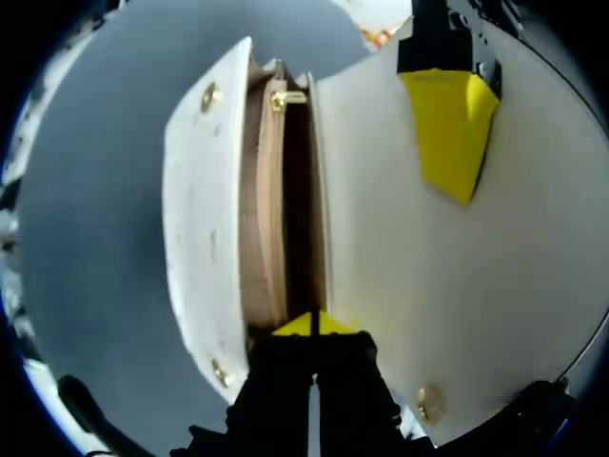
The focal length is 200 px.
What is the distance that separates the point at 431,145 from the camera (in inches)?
2.11

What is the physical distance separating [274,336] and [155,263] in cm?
14.3

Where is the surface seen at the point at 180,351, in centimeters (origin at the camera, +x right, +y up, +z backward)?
(-13.3, -11.4, -14.5)

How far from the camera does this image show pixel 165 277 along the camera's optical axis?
0.481 feet

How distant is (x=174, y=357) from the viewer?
13.9 centimetres

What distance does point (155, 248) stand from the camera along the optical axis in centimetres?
14.3

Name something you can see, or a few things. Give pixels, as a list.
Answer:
- bag (200, 219)
- white handbag (401, 275)

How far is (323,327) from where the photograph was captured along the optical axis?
0.315 feet

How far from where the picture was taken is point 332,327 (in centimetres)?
9.7

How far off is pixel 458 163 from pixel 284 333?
0.326 feet

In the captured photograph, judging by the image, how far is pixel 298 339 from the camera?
0.08 meters

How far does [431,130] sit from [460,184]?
0.064 feet

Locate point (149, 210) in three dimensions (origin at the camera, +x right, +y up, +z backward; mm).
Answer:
(-152, 24, -140)

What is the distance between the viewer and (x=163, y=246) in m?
0.15
